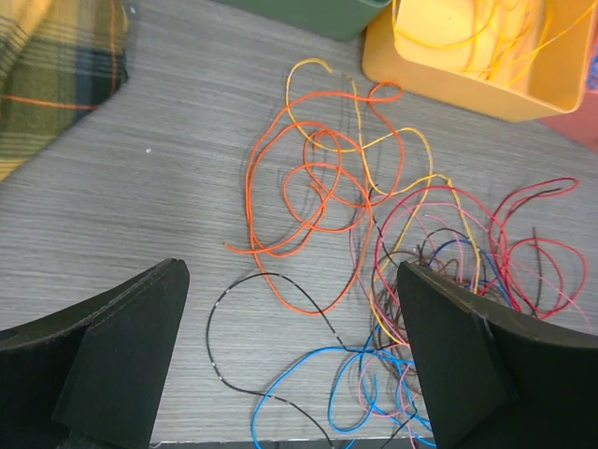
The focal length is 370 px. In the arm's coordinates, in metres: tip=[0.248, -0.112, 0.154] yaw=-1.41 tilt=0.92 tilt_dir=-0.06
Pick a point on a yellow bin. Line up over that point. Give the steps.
Yellow bin: at (533, 83)
Going straight down, the gripper lands at: (241, 251)
Offset right in the picture ≈ 0.278 m
Offset up in the picture ≈ 0.159 m
Picture right, in the arm's axes = (cos(yaw), sin(yaw)) = (cos(-1.41), sin(-1.41)) = (0.160, -0.987)
Picture up, in the arm's axes = (-sin(yaw), cos(yaw)) = (0.987, 0.160)
Move = offset right × picture right + offset up × picture up = 0.278 × (0.160, -0.987) + 0.159 × (0.987, 0.160) = (0.201, -0.249) m
New position = tip + move = (0.248, -0.112) + (0.201, -0.249) = (0.449, -0.361) m
Length of the move = √(0.201² + (-0.249)²) = 0.320 m
Lined up to begin with (within 0.02 m)? 0.320 ≥ 0.02, so no
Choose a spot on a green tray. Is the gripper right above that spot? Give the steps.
Green tray: at (337, 19)
Going straight down, the gripper lands at: (241, 251)
Offset right in the picture ≈ 0.067 m
Offset up in the picture ≈ 0.177 m
Picture right, in the arm's axes = (cos(yaw), sin(yaw)) = (cos(-1.41), sin(-1.41)) = (0.160, -0.987)
Picture up, in the arm's axes = (-sin(yaw), cos(yaw)) = (0.987, 0.160)
Move = offset right × picture right + offset up × picture up = 0.067 × (0.160, -0.987) + 0.177 × (0.987, 0.160) = (0.185, -0.038) m
New position = tip + move = (0.248, -0.112) + (0.185, -0.038) = (0.433, -0.150) m
Length of the move = √(0.185² + (-0.038)²) = 0.189 m
Lined up (within 0.02 m)? 0.189 ≥ 0.02, so no
